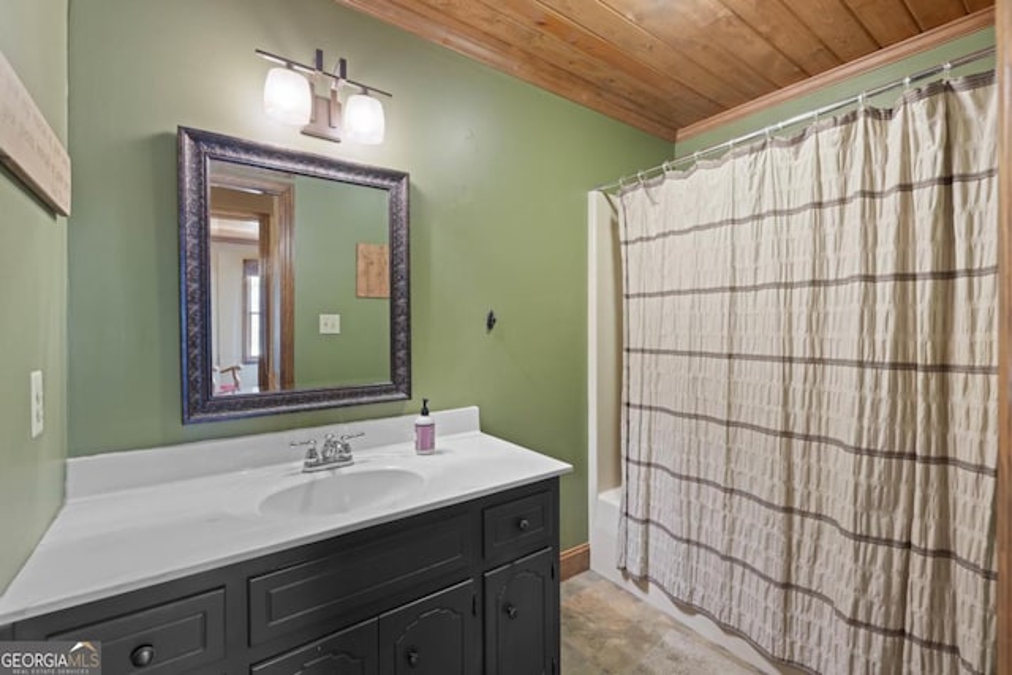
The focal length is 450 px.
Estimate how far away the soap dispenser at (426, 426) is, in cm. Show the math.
Edge pixels: (425, 397), (425, 455)
Physical size ≈ 20.2 cm
Apparent size = 455 - 397 = 58 px
Distance from the camera = focal length × physical size / apparent size = 450 × 20.2 / 58 = 156.7 cm
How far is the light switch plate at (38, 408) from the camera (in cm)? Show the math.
Edge pixels: (37, 370), (36, 437)
Physical size ≈ 14.0 cm
Apparent size = √((37 - 36)² + (437 - 370)²) = 67 px
Distance from the camera = focal length × physical size / apparent size = 450 × 14.0 / 67 = 94.0 cm
